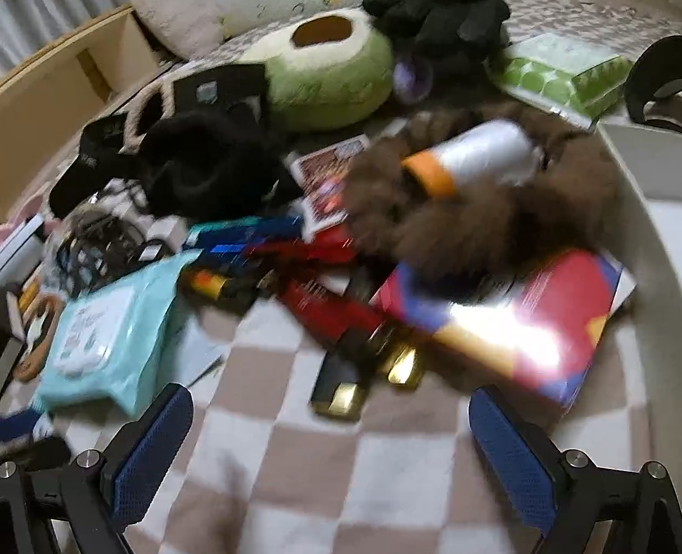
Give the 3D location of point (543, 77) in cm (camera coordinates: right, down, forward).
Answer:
(17.1, -17.0, 21.0)

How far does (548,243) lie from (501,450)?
7.5 centimetres

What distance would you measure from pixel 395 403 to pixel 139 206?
340 millimetres

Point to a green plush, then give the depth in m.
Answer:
(329, 63), 0.228 m

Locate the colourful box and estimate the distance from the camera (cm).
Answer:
(509, 319), 10.8 cm

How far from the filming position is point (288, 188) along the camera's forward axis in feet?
0.678

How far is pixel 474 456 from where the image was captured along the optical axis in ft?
0.352

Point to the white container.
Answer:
(656, 221)

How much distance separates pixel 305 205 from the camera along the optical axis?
20.5 centimetres

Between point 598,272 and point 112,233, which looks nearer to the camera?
point 598,272

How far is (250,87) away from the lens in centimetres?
23.6

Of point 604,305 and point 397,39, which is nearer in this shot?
point 604,305

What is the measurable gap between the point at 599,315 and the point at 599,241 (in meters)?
0.038

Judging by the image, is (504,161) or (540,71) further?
(540,71)

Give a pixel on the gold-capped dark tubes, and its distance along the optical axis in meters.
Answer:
(345, 390), 0.134 meters

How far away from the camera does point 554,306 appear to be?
102 millimetres

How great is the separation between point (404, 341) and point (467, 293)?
0.036 metres

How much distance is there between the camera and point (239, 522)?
109 millimetres

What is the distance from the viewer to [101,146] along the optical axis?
0.336 metres

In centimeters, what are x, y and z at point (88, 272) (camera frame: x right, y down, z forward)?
(-19.1, -0.6, 20.4)

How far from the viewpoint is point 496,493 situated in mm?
94
